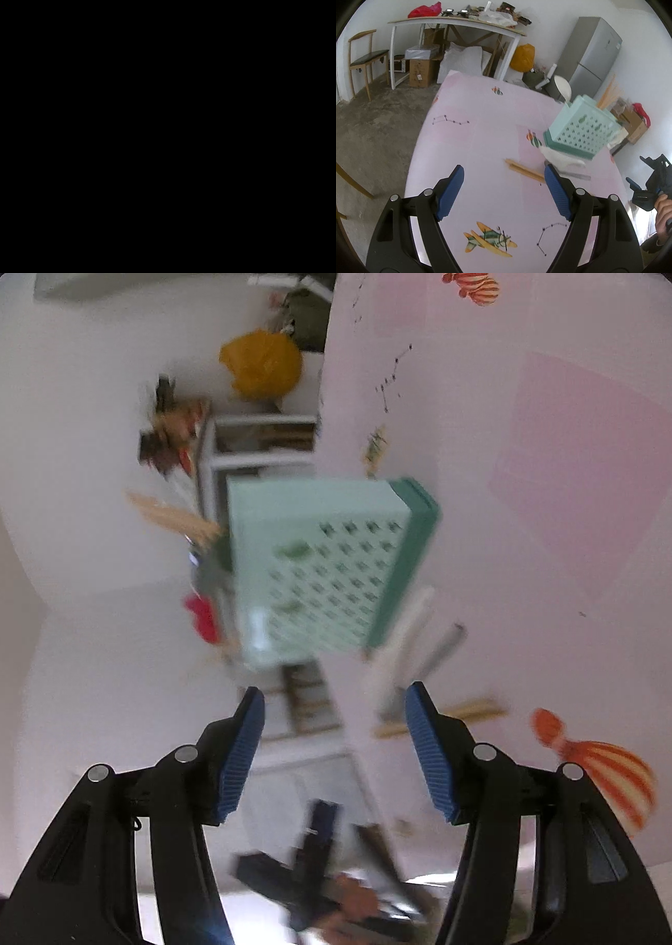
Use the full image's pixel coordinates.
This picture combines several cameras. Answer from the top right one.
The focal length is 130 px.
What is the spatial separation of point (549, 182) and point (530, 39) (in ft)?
7.352

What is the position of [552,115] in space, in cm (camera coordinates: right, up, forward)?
(17.3, 6.8, 43.7)

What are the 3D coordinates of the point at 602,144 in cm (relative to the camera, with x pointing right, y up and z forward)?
(27.4, -3.0, 28.6)

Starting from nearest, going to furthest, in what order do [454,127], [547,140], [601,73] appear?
[454,127]
[547,140]
[601,73]

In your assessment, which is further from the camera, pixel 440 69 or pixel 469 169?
pixel 440 69

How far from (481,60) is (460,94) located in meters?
1.241

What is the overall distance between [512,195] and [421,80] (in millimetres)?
1366

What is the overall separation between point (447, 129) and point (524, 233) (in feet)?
0.740

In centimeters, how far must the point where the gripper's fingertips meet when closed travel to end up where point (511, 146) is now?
13.1

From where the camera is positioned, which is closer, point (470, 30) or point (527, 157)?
point (527, 157)

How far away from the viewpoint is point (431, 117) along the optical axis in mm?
250

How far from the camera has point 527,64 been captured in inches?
60.81

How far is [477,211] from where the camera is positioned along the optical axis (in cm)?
15.1

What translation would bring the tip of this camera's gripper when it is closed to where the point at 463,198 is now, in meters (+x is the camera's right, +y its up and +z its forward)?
(-0.058, -0.056, 0.027)

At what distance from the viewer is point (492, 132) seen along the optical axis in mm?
271

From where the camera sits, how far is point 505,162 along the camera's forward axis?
227mm

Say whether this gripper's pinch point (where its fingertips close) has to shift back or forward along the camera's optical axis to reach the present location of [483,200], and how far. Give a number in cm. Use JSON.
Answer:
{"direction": "forward", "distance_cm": 3.6}

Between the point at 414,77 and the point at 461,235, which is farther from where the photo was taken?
the point at 414,77

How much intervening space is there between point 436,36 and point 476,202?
6.347 ft

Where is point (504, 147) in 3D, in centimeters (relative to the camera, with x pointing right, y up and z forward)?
(-0.1, -2.7, 25.3)

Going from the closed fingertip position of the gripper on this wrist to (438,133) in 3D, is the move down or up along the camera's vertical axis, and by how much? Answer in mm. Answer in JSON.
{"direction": "up", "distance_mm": 36}

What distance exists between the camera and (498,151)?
0.796 feet

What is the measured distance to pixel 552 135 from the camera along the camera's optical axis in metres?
0.290

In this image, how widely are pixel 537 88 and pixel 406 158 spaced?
206.6 centimetres

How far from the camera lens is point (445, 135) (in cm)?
22.4

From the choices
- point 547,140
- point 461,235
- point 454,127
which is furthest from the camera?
point 547,140

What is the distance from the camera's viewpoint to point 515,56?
4.798ft
